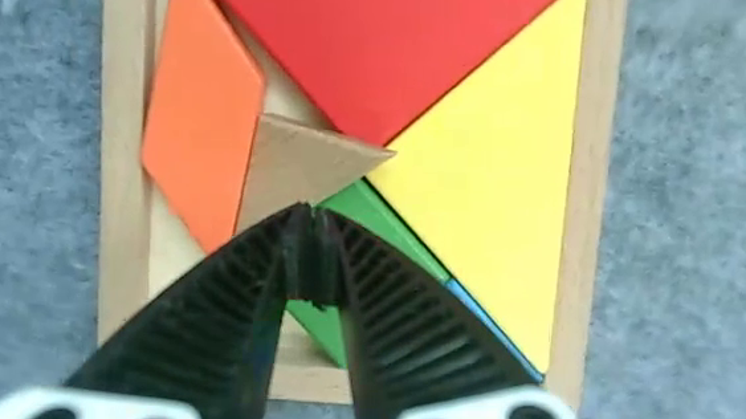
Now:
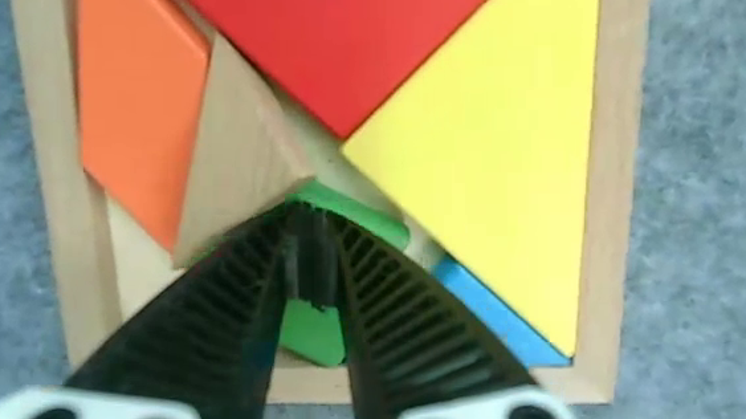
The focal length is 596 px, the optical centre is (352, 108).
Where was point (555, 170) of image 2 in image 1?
[539, 198]
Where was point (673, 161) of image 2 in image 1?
[637, 205]
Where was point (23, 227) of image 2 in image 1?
[74, 207]
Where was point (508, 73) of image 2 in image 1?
[506, 113]
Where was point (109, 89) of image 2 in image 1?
[175, 92]
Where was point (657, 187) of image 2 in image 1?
[624, 227]
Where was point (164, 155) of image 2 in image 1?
[213, 152]
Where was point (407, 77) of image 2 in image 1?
[423, 108]
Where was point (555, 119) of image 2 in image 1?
[542, 155]
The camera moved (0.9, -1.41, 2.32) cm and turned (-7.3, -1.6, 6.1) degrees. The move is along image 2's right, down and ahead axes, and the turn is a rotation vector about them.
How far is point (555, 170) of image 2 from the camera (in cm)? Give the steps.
Match in image 1: (539, 198)
Lens distortion: small
Corrected for the turn = (539, 198) rotated by (7.3, 1.6, -6.1) degrees = (560, 101)
Disparity in y = 101 - 170 = -69 px
Pixels from centre = 101 - 108 = -7 px
Depth = (focal length * move down - pixels from centre * move ahead) / disparity = (596 * (-1.41) - (-7) * 2.32) / (-69) = (-840.36 - (-16.24)) / (-69) = -824.12 / (-69) = 11.9 cm
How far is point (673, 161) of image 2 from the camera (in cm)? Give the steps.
Match in image 1: (637, 205)
Lens distortion: small
Corrected for the turn = (637, 205) rotated by (7.3, 1.6, -6.1) degrees = (660, 97)
Disparity in y = 97 - 161 = -64 px
Pixels from centre = 97 - 108 = -11 px
Depth = (focal length * move down - pixels from centre * move ahead) / disparity = (596 * (-1.41) - (-11) * 2.32) / (-64) = (-840.36 - (-25.52)) / (-64) = -814.84 / (-64) = 12.7 cm
